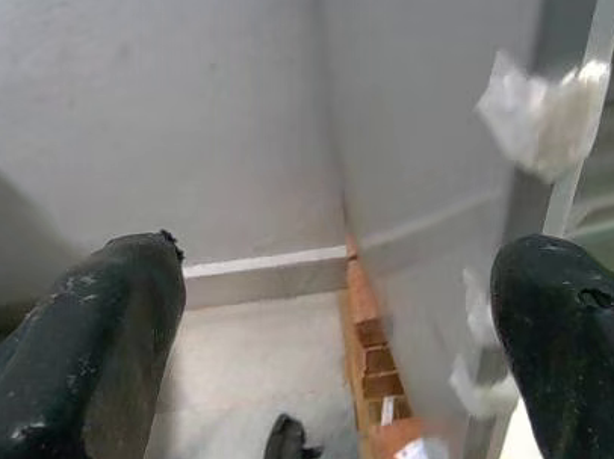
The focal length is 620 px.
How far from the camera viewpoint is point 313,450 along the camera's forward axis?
0.799 metres

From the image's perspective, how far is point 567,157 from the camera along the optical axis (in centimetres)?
22.0

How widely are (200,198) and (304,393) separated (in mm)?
304

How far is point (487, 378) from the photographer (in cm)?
33.3

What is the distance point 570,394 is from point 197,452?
81.0 centimetres

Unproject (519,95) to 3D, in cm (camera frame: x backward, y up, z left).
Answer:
(-20.0, 4.3, -6.9)

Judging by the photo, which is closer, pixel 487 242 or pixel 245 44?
pixel 487 242

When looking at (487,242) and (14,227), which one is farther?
(14,227)

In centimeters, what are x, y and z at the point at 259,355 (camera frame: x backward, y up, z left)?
(-89.4, -18.5, 7.0)

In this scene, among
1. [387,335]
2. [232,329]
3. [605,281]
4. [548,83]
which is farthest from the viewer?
[232,329]

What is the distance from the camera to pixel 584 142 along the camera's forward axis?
217 mm

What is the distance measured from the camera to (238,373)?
880 millimetres

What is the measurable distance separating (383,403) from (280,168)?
32.0cm

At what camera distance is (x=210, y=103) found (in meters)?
0.717

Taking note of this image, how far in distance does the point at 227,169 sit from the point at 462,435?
0.488 metres

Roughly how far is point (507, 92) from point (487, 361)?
0.164 m

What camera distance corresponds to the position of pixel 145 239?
0.317ft

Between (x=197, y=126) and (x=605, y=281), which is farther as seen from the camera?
(x=197, y=126)

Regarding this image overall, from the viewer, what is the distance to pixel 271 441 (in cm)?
80.9

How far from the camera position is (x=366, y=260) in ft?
2.318

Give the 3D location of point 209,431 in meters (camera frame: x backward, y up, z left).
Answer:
(-0.832, -0.275, 0.133)

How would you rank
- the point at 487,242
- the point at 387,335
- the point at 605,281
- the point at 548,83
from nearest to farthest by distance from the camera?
the point at 605,281
the point at 548,83
the point at 487,242
the point at 387,335

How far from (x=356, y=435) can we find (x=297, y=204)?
317 millimetres
